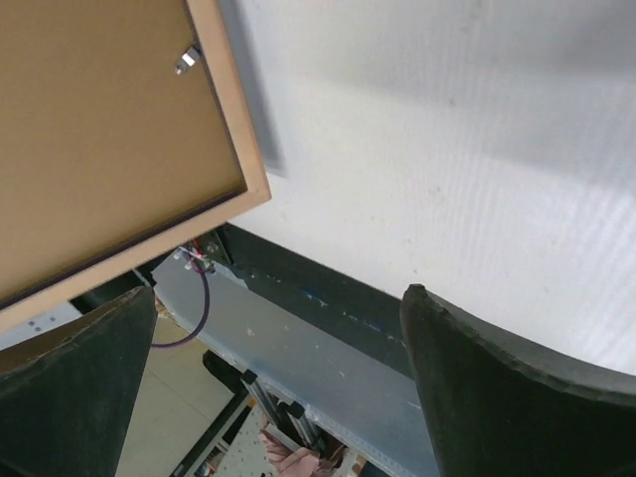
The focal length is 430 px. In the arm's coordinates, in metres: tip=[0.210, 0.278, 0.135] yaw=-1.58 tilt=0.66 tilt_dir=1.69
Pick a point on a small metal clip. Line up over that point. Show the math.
Small metal clip: at (190, 57)
Spot straight below the gripper: (425, 109)
Gap right in the image ≈ -0.125 m
Gap up in the image ≈ -0.004 m
Image right, in the arm's axes = (cos(yaw), sin(yaw)) = (cos(-1.58), sin(-1.58)) = (-0.009, -1.000)
Image up, in the arm's axes = (-sin(yaw), cos(yaw)) = (1.000, -0.009)
Move = gap right × image right + gap up × image up = -0.125 × (-0.009, -1.000) + (-0.004) × (1.000, -0.009) = (-0.003, 0.125) m
Goal = tip + move = (0.210, 0.278) + (-0.003, 0.125) = (0.207, 0.403) m
Length of the move = √((-0.003)² + 0.125²) = 0.125 m
Already lined up (within 0.02 m)? 0.125 ≥ 0.02, so no
